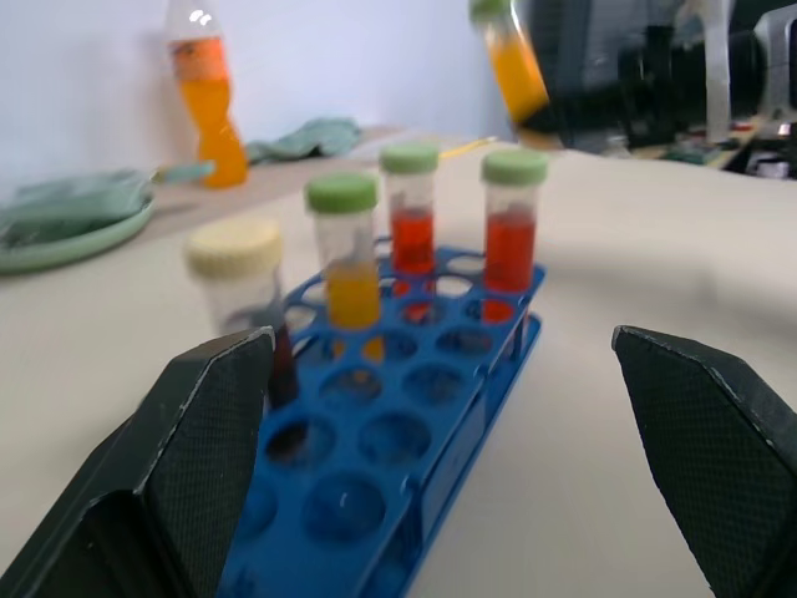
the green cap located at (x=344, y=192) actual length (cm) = 3.2
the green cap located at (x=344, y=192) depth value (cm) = 22.0
